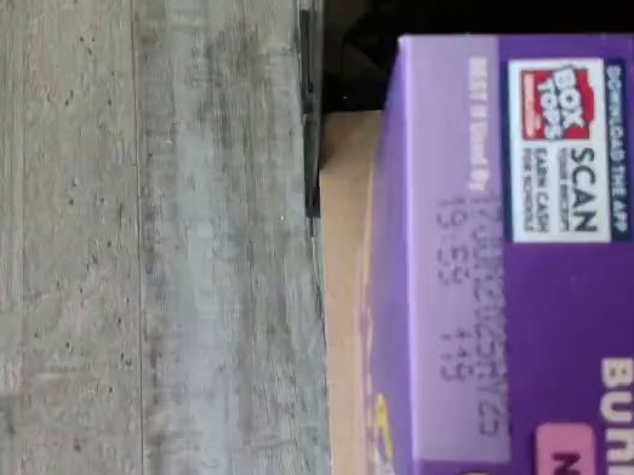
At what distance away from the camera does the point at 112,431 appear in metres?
0.355

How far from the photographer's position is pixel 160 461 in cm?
35.4

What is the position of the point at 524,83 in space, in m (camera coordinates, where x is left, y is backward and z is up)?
(-0.028, -0.098, 0.021)

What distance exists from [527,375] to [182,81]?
0.319 meters

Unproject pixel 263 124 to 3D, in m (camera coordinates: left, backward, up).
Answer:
(0.028, -0.379, 0.059)

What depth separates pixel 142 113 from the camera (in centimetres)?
37.8

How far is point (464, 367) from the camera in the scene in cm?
9.4

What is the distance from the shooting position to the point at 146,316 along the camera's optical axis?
364 mm

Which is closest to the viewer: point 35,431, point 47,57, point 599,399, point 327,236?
point 599,399

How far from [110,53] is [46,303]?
0.431 ft

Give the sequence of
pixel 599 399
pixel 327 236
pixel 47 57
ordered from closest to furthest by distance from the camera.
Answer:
1. pixel 599 399
2. pixel 327 236
3. pixel 47 57

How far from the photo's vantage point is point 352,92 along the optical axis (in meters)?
0.290

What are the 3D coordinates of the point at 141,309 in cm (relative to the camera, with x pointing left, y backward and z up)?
(8.7, -36.4, -3.6)

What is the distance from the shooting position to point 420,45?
100mm

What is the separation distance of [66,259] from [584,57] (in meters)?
0.314

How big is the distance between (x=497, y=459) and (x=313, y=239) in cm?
28.2

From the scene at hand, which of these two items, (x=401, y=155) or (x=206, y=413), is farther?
(x=206, y=413)

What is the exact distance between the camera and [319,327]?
366 millimetres

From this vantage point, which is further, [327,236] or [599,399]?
[327,236]

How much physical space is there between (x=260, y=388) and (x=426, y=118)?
280 millimetres

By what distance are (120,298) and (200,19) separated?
15.0 cm

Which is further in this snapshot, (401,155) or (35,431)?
(35,431)

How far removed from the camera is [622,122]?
3.82 inches
